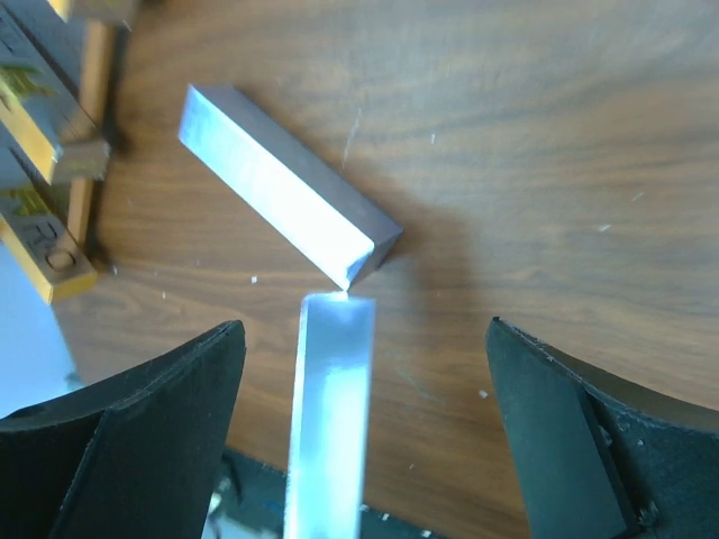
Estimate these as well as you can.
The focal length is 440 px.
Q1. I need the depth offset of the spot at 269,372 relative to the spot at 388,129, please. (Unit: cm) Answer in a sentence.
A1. The spot at 269,372 is more remote from the camera than the spot at 388,129 by 15.6 cm.

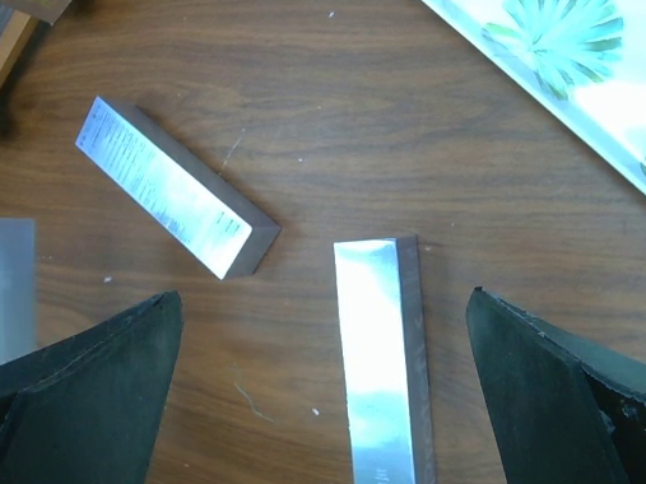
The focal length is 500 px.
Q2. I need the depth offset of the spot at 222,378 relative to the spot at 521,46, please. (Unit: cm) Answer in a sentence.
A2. The spot at 222,378 is more remote from the camera than the spot at 521,46 by 10.6 cm.

